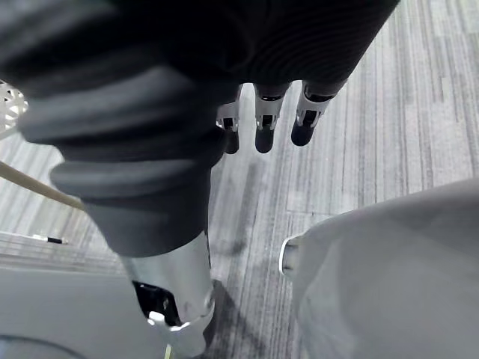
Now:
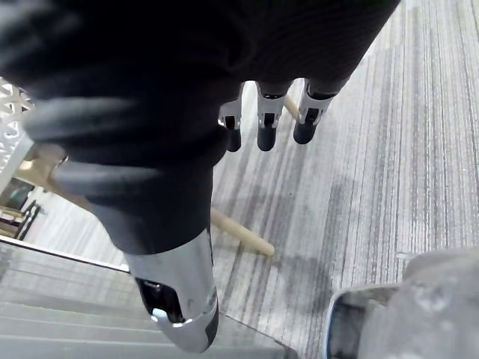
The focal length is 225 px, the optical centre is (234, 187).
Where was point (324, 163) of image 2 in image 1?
[245, 149]
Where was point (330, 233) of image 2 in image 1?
[246, 201]
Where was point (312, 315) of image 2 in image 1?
[232, 256]
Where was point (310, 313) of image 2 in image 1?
[231, 255]
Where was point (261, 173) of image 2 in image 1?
hidden
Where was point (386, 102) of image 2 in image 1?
[289, 109]
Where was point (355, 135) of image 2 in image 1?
hidden
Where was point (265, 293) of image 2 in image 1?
hidden
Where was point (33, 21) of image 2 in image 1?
on the gripper
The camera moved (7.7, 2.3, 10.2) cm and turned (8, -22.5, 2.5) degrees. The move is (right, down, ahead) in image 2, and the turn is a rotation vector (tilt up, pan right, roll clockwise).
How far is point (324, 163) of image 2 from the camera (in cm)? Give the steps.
In image 1: (245, 149)
Lens distortion: small
Corrected for the turn = (245, 149) rotated by (-8, 22.5, -2.5) degrees = (338, 176)
Parallax in x = 338 - 324 = 14 px
Pixels from centre = 338 - 234 = 104 px
Depth = (focal length * move right - pixels from centre * move ahead) / parallax = (225 * 7.7 - 104 * 10.2) / 14 = (1732.5 - 1060.8) / 14 = 671.7 / 14 = 48.0 cm
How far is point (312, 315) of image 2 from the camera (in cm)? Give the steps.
In image 1: (232, 256)
Lens distortion: small
Corrected for the turn = (232, 256) rotated by (-8, 22.5, -2.5) degrees = (332, 298)
Parallax in x = 332 - 312 = 20 px
Pixels from centre = 332 - 234 = 98 px
Depth = (focal length * move right - pixels from centre * move ahead) / parallax = (225 * 7.7 - 98 * 10.2) / 20 = (1732.5 - 999.6) / 20 = 732.9 / 20 = 36.6 cm
